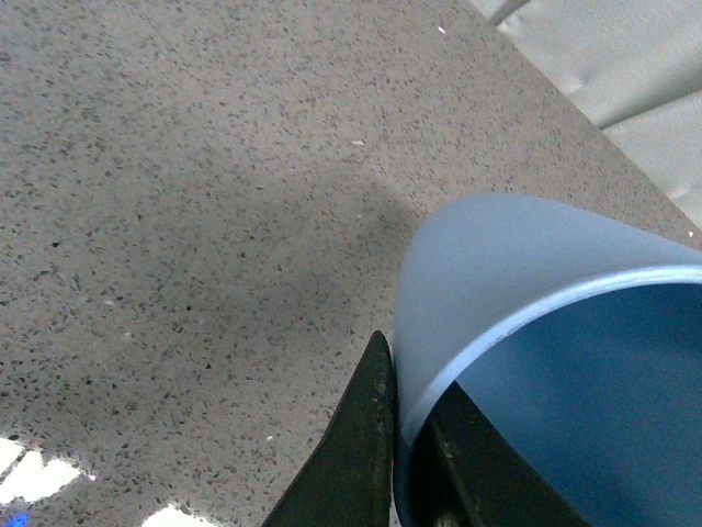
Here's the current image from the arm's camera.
1. Can you tell how far the spot at 226,203 is from the camera (inches)?
About 8.1 inches.
2. The spot at 405,19 and the spot at 387,223: which one is nearer to the camera?
It's the spot at 387,223.
3. Which is the more distant of the spot at 335,317 and the spot at 463,31?
The spot at 463,31 is the farther one.
4. depth from camera for the spot at 66,55
Report lengths in inches.
Looks like 7.4 inches.
5. How far is the spot at 108,87 from where the picture was taken (inches)?
Somewhere near 7.6 inches.
